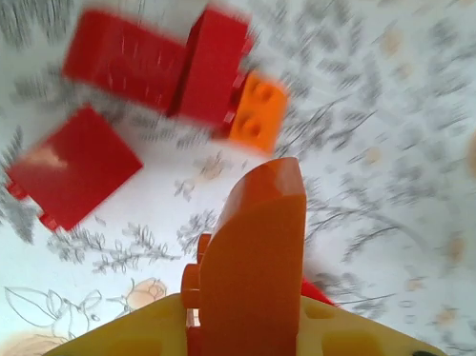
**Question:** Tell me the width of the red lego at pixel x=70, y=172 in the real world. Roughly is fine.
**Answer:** About 4cm

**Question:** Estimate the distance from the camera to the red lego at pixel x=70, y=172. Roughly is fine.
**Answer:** About 14cm

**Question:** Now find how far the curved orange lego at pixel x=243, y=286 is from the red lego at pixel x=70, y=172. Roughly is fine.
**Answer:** About 9cm

